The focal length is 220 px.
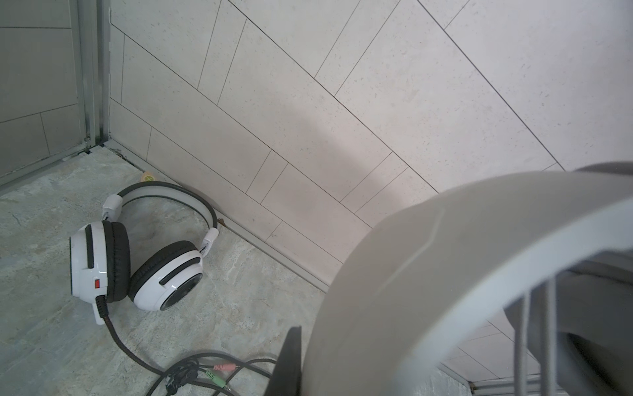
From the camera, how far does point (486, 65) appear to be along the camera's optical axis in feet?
0.94

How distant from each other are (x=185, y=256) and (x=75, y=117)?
0.34 meters

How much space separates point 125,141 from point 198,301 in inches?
14.01

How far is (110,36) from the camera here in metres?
0.35

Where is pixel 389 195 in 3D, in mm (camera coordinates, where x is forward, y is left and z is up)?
(411, -131, 2)

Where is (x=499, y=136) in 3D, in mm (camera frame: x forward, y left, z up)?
(327, -254, 78)

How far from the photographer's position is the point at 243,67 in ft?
1.12

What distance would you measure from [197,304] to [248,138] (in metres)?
0.28

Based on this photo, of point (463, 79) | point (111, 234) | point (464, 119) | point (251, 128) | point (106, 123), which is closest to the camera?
point (111, 234)

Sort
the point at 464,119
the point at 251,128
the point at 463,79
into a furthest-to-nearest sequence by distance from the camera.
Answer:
1. the point at 251,128
2. the point at 464,119
3. the point at 463,79

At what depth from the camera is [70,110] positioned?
0.38 m

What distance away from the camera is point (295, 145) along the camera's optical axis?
39.3 cm

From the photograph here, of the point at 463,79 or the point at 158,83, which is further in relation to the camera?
the point at 158,83

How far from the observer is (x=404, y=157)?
1.205ft

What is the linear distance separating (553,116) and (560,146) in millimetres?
45

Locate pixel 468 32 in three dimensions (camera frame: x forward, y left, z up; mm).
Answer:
(275, -175, 177)

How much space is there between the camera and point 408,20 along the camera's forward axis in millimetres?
278

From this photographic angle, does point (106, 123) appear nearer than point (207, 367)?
No

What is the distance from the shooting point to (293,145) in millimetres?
394

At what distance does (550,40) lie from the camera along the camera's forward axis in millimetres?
266

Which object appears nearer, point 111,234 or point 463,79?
point 111,234

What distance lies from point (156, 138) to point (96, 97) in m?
0.10

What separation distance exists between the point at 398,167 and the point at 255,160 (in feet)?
0.85
